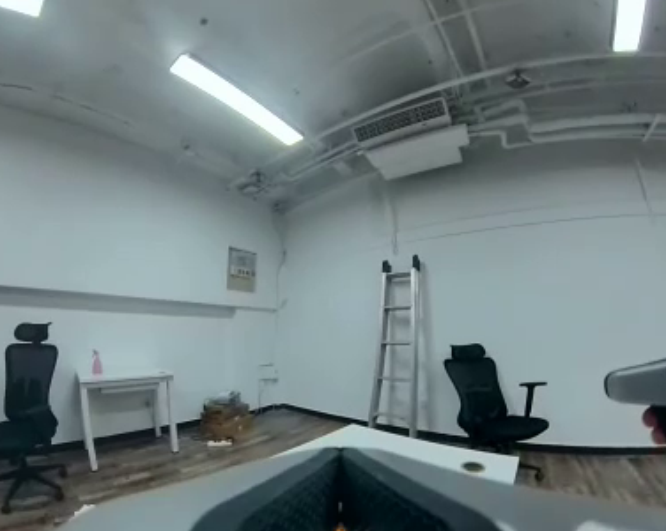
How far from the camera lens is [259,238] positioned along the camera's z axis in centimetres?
346.7

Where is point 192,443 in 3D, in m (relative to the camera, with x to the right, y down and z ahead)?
(-1.323, 1.579, 1.934)

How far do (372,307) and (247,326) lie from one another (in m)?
1.54

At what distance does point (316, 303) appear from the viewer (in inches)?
126.24

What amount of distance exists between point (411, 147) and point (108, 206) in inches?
108.26

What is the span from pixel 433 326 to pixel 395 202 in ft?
4.55

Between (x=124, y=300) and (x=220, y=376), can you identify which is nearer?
(x=124, y=300)

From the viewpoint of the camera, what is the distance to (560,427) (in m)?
1.55

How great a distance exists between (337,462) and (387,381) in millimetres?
2718

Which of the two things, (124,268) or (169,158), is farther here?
(169,158)

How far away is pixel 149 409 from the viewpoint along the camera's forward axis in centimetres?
203.6

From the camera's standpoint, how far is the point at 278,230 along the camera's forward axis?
3.76m

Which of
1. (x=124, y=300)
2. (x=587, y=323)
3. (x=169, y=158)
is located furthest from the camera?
(x=169, y=158)

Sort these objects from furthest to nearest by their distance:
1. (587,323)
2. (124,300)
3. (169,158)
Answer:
1. (169,158)
2. (124,300)
3. (587,323)

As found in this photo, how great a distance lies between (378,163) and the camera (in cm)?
260.2

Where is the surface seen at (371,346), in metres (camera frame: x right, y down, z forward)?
(0.403, 0.841, 2.694)

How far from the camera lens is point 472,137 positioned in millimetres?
2245

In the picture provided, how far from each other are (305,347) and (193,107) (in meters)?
2.81

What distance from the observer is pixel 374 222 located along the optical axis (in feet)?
9.86

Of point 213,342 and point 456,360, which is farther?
point 213,342

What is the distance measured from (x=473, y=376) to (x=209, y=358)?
2635mm

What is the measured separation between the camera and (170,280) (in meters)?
2.46

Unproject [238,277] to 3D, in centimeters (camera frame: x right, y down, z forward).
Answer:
(-113.1, 11.7, 311.7)
